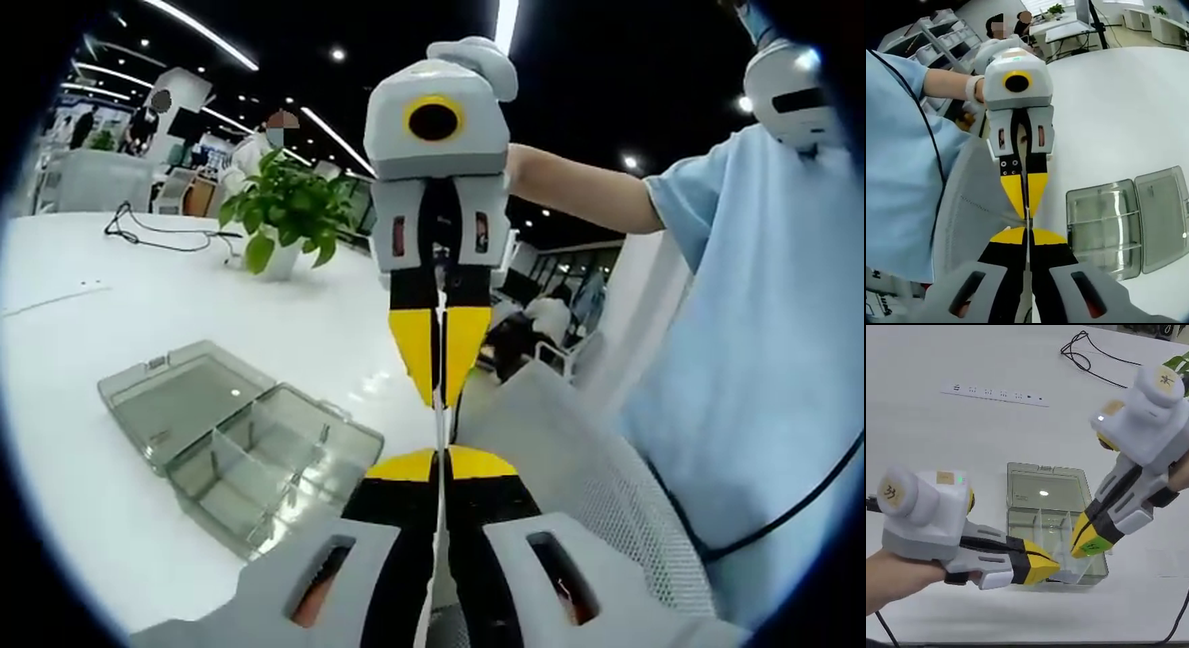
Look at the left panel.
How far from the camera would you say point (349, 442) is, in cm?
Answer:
24.9 cm.
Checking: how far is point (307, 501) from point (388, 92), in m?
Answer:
0.286 m.
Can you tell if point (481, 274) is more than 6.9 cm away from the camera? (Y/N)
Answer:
Y.
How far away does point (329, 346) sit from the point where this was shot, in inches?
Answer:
18.9 in.
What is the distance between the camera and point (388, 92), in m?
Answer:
0.099 m.
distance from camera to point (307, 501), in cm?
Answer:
18.7 cm.
